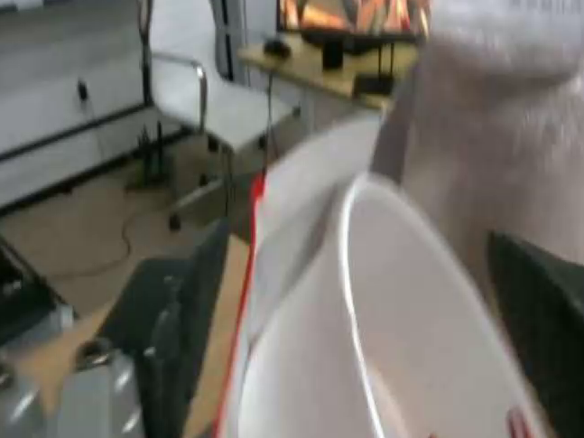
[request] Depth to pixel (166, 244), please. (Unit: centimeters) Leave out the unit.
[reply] 230.1
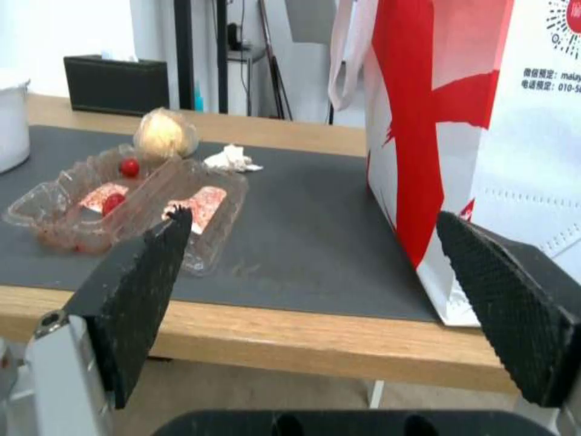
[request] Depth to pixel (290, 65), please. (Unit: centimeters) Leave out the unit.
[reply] 283.4
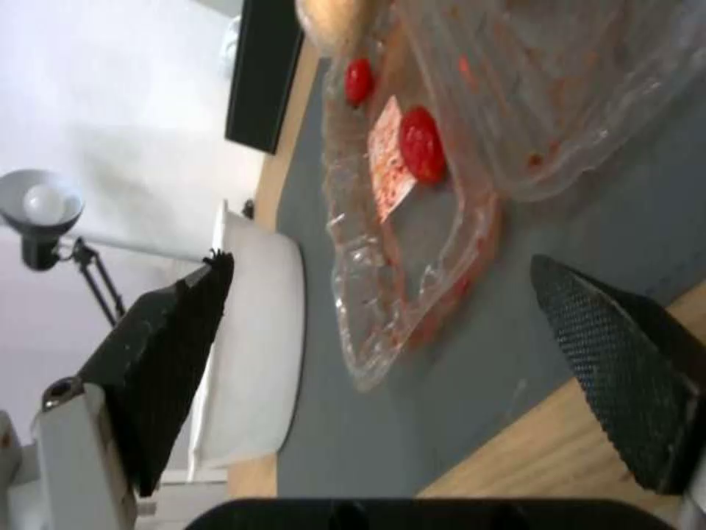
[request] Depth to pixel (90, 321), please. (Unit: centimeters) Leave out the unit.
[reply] 104.6
